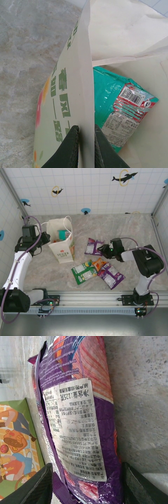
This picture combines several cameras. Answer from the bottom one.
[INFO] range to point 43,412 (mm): 115
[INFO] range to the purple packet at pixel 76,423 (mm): 80
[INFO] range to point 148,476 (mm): 81
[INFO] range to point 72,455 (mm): 88
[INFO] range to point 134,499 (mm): 75
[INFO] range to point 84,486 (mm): 90
